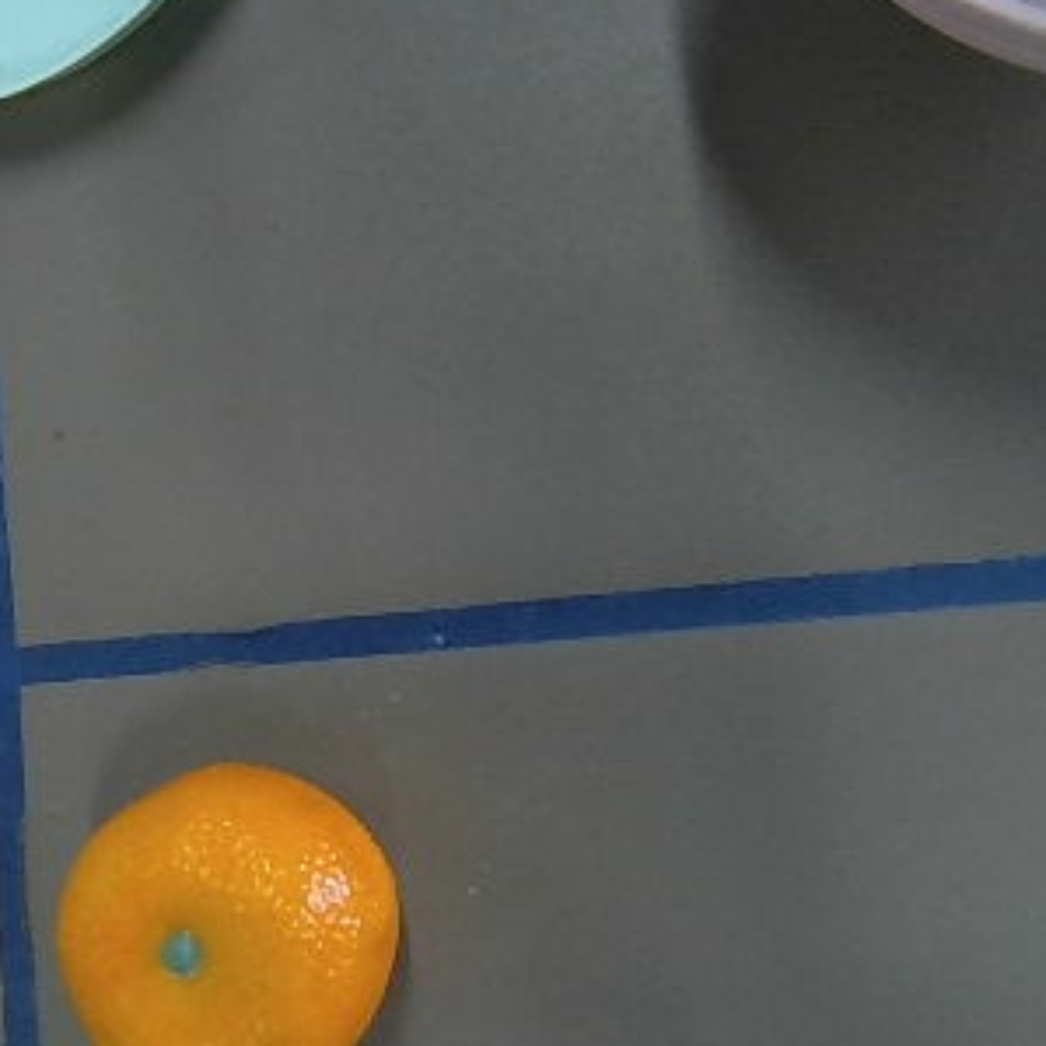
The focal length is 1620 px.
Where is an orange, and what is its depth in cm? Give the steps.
Position in the image: (232, 907)
Opposite edges: (89, 1030), (372, 842)
Size in the image = √((372 − 89)² + (1030 − 842)²) = 340 px
Real size ≈ 7.3 cm
Distance = focal length × real size / size in the image = 1620 × 7.3 / 340 = 34.8 cm
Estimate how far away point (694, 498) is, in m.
0.371
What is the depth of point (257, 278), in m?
0.399
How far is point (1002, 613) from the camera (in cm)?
35.3
